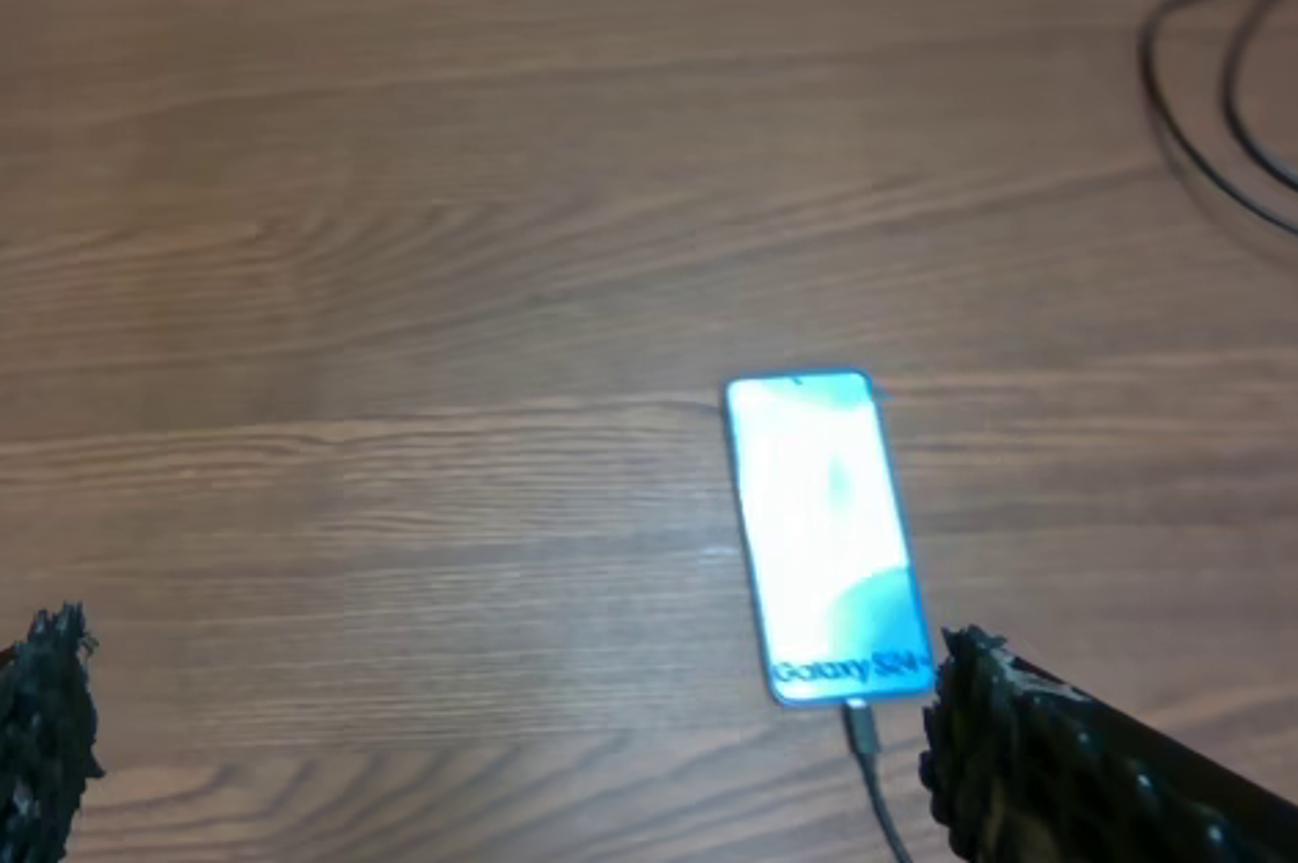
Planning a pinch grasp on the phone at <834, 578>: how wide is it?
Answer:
7.5cm
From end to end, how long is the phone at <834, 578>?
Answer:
15.7cm
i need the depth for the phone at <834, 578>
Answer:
42.4cm
